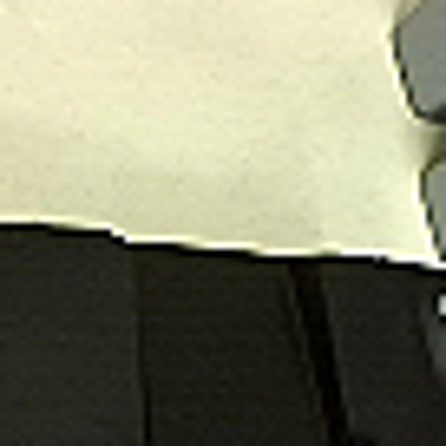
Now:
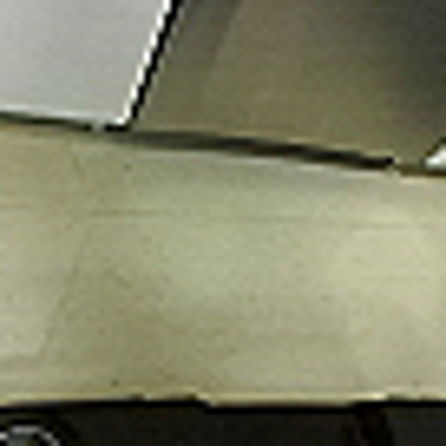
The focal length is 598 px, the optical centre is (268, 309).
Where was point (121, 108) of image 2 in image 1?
out of view
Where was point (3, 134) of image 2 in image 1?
out of view
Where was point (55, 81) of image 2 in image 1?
out of view
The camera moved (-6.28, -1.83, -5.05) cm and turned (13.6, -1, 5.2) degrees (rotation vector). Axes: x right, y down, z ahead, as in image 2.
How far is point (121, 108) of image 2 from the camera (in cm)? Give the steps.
Match in image 1: out of view, so can't triangulate
Depth by eye: about 91.2 cm
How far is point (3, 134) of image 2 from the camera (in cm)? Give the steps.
Match in image 1: out of view, so can't triangulate
Depth by eye: about 95.9 cm
